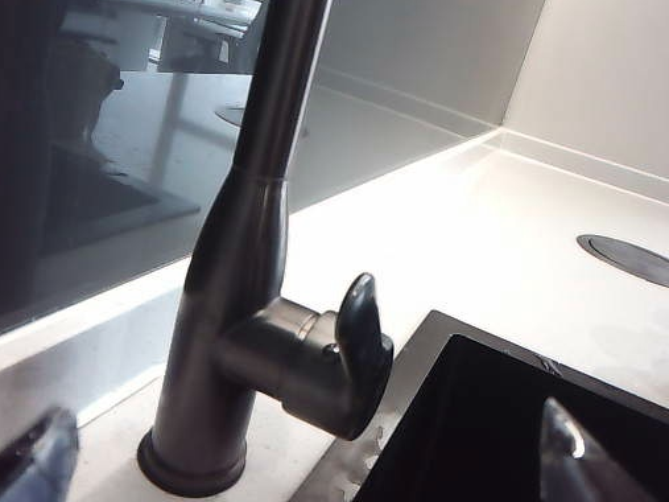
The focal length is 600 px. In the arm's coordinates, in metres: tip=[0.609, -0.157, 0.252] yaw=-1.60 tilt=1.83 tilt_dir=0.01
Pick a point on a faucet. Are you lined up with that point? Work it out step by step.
Faucet: at (267, 186)
Where the gripper would land if lowered vertically: below the picture
Gap right in the picture ≈ -0.030 m
Gap up in the picture ≈ 0.147 m
Picture right, in the arm's axes = (cos(yaw), sin(yaw)) = (cos(-1.60), sin(-1.60)) = (-0.029, -1.000)
Picture up, in the arm's axes = (-sin(yaw), cos(yaw)) = (1.000, -0.029)
Move = gap right × picture right + gap up × picture up = -0.030 × (-0.029, -1.000) + 0.147 × (1.000, -0.029) = (0.148, 0.026) m
Goal = tip + move = (0.609, -0.157) + (0.148, 0.026) = (0.757, -0.131) m
Length of the move = √(0.148² + 0.026²) = 0.150 m
Lined up (within 0.02 m)? 0.150 ≥ 0.02, so no
